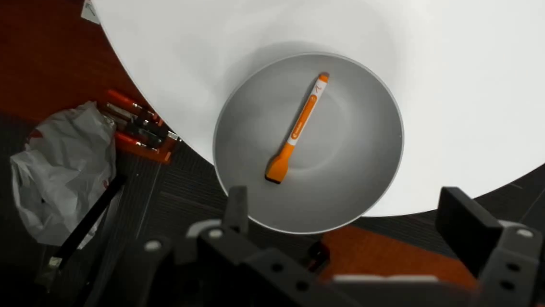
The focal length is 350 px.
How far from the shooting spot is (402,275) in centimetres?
140.1

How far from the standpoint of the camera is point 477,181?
409mm

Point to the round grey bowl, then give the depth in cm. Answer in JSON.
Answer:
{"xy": [354, 151], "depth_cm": 37.5}

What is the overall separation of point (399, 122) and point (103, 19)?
0.927ft

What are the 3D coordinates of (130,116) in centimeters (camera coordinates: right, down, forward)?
(-45.8, -11.9, 114.7)

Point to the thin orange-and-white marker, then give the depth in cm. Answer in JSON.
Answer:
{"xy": [302, 117], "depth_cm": 35.0}

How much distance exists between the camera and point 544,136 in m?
0.394

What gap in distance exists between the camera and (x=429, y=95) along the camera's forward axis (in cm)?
37.0

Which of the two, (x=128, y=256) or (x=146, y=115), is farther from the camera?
(x=146, y=115)

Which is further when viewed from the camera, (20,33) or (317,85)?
(20,33)

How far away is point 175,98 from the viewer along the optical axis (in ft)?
1.144

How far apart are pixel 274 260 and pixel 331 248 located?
130.3 cm

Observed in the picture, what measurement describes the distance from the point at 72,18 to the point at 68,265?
910 mm

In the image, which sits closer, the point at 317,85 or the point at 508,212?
the point at 317,85

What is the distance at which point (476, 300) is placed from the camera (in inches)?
2.97

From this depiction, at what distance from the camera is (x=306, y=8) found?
33.1cm

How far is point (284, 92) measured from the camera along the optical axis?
0.351m

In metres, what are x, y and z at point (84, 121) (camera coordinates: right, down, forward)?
(-0.526, -0.088, 0.992)

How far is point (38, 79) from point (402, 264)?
1411 mm
